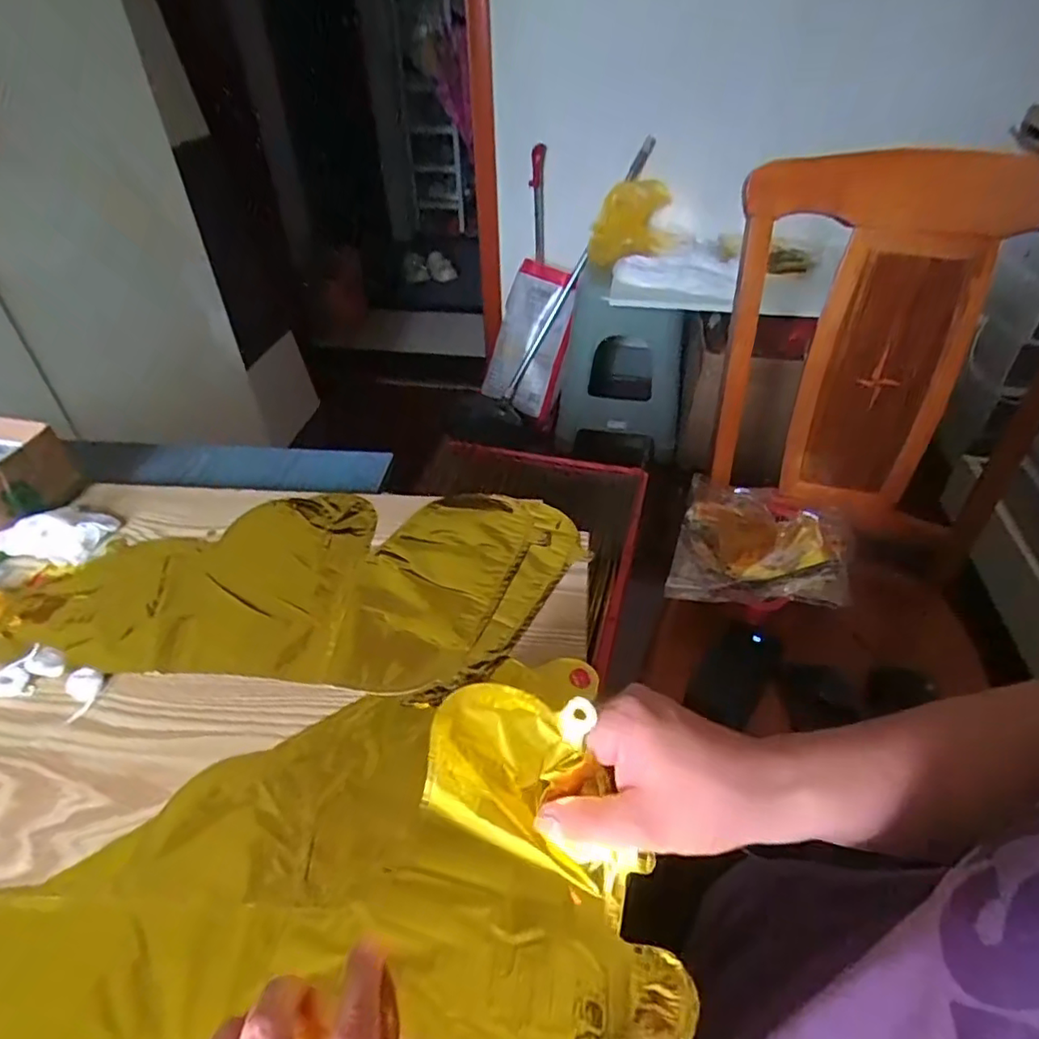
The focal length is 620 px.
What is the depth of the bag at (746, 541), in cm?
87.5
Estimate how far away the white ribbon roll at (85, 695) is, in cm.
41.7
